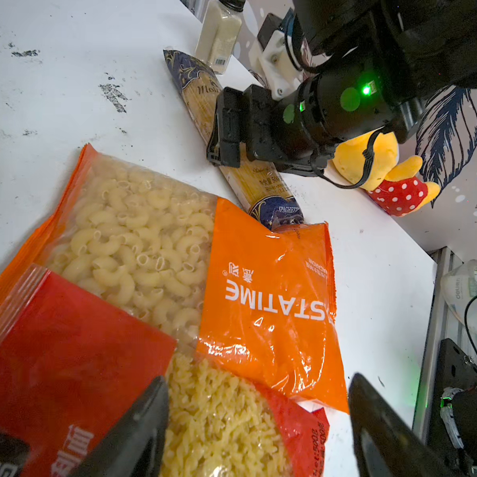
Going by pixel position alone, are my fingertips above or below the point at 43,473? above
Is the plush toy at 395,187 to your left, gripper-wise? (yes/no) no
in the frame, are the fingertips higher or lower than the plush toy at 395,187 lower
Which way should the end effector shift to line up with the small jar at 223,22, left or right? left
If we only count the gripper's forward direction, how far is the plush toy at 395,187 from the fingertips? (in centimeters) 36.2 centimeters
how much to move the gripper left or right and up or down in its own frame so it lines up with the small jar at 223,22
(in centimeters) left by 4.8 centimeters, up by 16.7 centimeters
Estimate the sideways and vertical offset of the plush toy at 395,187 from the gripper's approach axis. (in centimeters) right by 22.7 centimeters, down by 4.9 centimeters
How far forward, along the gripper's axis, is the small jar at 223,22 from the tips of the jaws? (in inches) 16.0 inches
